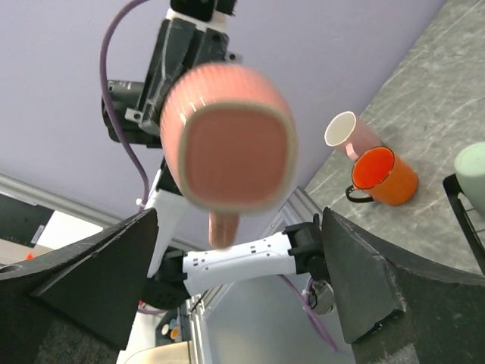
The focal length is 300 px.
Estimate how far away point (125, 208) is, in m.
0.726
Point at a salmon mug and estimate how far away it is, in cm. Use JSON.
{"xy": [228, 132], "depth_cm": 12.1}
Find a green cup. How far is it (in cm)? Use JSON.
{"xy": [470, 159], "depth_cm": 35.8}
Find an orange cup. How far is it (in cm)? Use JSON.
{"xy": [373, 170], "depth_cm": 57.6}
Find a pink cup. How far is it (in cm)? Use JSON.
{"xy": [349, 136], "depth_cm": 59.1}
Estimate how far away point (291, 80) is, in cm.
70.5
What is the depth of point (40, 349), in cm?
7.1
